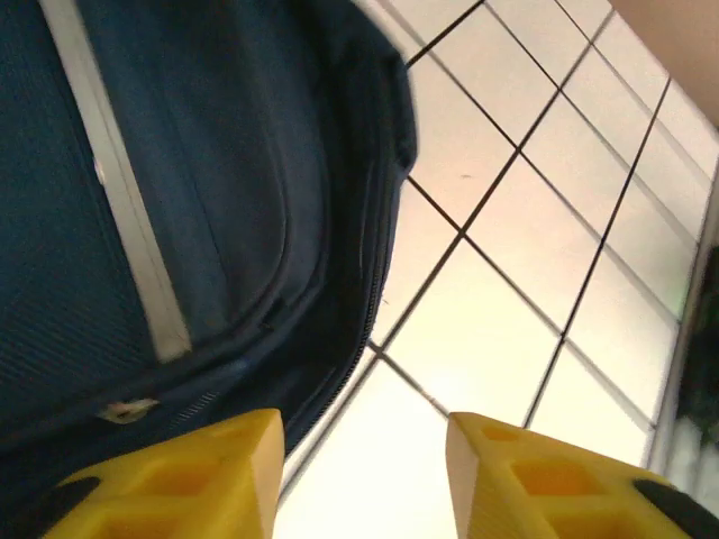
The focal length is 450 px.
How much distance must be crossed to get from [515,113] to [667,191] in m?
0.193

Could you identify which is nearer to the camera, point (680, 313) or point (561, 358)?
point (561, 358)

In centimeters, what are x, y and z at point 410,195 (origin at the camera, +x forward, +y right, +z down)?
(27.1, 3.2, -4.6)

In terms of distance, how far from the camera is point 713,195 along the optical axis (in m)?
0.457

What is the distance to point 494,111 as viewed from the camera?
0.332 meters

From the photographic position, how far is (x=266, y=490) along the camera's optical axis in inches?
3.16

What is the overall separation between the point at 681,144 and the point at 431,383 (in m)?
0.417

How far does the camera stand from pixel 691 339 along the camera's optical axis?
0.362 metres

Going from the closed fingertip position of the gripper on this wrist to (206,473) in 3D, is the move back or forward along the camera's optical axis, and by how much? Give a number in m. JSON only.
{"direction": "back", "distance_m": 0.023}

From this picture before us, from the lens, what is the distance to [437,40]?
32.6 centimetres

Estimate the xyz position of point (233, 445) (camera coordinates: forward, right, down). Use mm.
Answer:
(75, -21, 30)

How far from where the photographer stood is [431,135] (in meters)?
0.295

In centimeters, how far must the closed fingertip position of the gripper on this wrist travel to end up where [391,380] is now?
13.9

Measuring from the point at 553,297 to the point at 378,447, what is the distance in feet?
0.544

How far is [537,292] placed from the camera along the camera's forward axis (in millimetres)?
297

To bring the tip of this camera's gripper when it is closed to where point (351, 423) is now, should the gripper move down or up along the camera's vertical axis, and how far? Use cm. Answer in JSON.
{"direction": "down", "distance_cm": 3.9}

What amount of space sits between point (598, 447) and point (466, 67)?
0.280 metres

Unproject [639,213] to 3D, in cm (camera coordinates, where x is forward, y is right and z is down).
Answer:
(38.4, 24.6, -5.1)

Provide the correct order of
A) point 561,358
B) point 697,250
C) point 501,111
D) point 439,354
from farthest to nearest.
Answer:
point 697,250 > point 501,111 > point 561,358 > point 439,354

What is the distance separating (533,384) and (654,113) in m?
0.352

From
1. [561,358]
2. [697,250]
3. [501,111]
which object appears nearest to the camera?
[561,358]

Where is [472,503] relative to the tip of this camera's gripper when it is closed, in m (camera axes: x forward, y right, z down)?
(-0.016, 0.019, 0.007)

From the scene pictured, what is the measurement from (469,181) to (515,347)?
113mm

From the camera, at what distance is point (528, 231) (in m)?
0.310

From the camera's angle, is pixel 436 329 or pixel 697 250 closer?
pixel 436 329

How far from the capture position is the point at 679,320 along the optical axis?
0.365 meters
